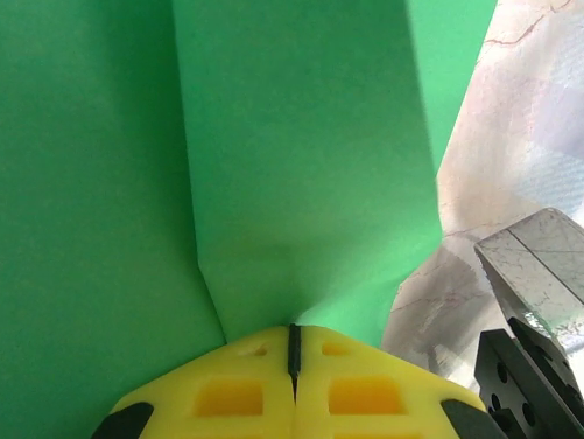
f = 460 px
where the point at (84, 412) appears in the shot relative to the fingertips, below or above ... below
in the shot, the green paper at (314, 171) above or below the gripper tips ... above
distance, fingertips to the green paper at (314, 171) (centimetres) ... 4
